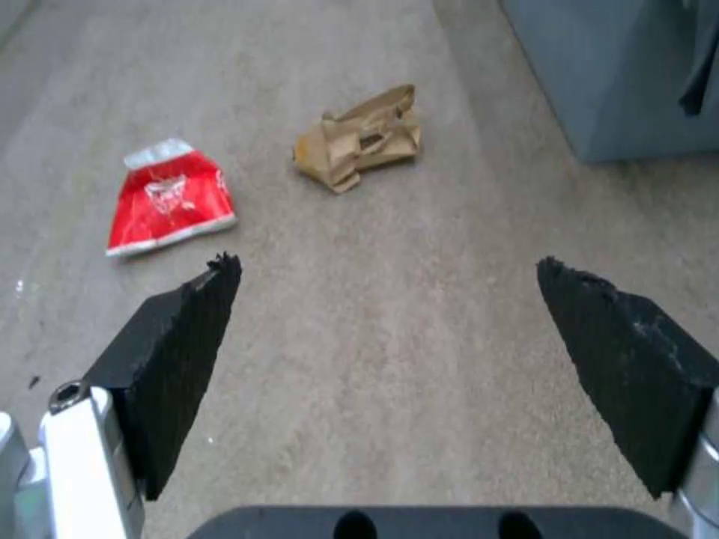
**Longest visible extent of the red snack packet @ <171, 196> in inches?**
5.6

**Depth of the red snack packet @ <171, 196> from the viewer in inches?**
18.1

